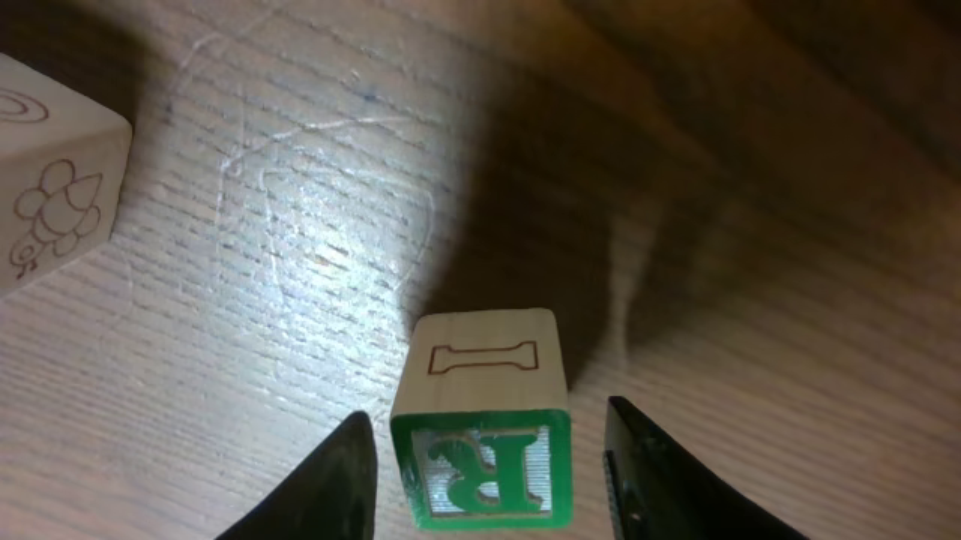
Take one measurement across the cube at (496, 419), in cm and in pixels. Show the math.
Actual size ≈ 2.9 cm
Opposite edges: (390, 423), (568, 417)
Size in the image = √((568 − 390)² + (423 − 417)²) = 178 px
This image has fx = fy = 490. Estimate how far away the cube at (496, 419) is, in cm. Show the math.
Depth = focal length × actual size / size in the image = 490 × 2.9 / 178 = 8.0 cm
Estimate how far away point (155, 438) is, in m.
0.129
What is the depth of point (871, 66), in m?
0.080
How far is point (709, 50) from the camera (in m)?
0.080
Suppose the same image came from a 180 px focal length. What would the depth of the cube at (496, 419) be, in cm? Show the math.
Depth = focal length × actual size / size in the image = 180 × 2.9 / 178 = 2.9 cm
